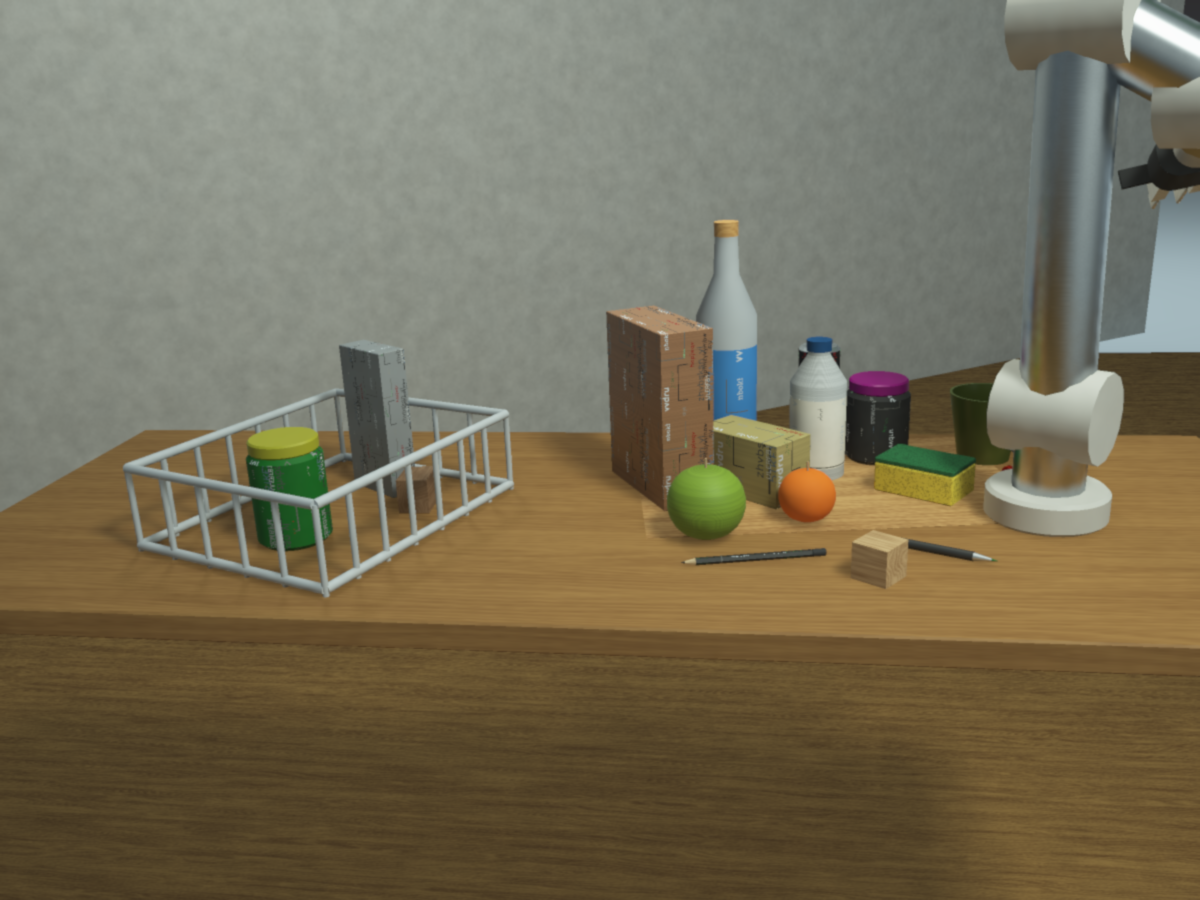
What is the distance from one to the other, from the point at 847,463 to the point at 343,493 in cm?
64.2

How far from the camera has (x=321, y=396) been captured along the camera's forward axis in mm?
1406

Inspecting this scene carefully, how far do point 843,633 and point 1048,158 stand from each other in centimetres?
49.4

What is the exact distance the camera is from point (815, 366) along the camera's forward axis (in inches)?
50.76

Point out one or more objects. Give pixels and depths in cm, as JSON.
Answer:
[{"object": "bottle", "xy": [820, 406], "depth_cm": 128.9}]

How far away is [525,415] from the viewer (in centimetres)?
431.2

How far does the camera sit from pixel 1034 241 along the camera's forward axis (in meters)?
1.078

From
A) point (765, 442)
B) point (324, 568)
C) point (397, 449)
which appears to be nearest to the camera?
point (324, 568)

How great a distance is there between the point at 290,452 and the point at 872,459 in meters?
0.695

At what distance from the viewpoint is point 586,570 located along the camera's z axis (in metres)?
1.103

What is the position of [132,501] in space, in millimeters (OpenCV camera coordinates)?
(-503, 55, 1176)

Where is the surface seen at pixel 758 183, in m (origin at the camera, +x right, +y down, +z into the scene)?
(0.659, -1.108, 4.543)

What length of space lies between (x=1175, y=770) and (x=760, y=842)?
906 millimetres

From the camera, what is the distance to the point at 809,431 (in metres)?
1.302

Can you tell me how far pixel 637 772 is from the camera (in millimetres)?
2336

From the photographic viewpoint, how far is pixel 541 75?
156.60 inches

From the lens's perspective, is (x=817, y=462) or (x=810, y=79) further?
(x=810, y=79)

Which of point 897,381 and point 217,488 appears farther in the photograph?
point 897,381
